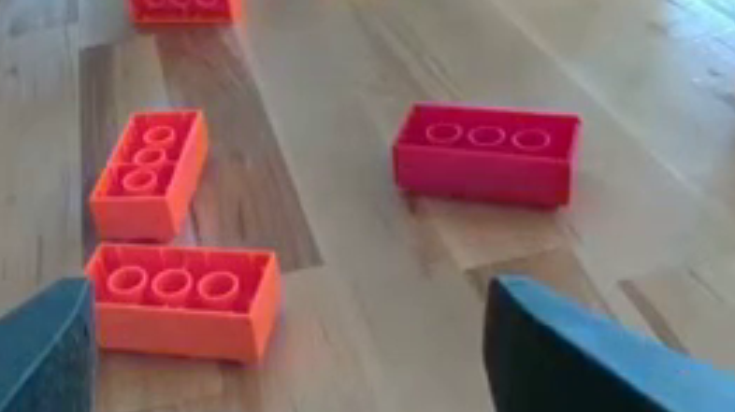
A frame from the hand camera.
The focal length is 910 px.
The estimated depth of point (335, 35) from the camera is 19 in.
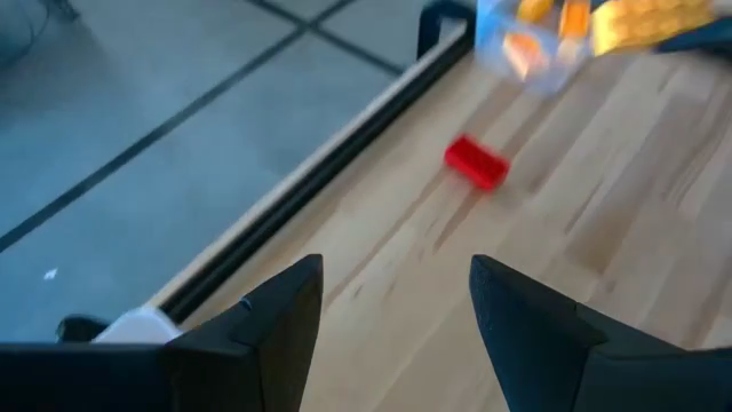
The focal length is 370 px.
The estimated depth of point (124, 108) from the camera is 70 in.
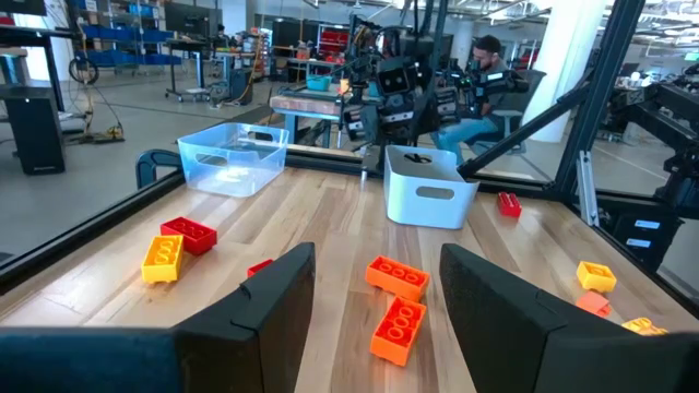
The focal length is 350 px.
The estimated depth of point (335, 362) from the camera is 12 in.
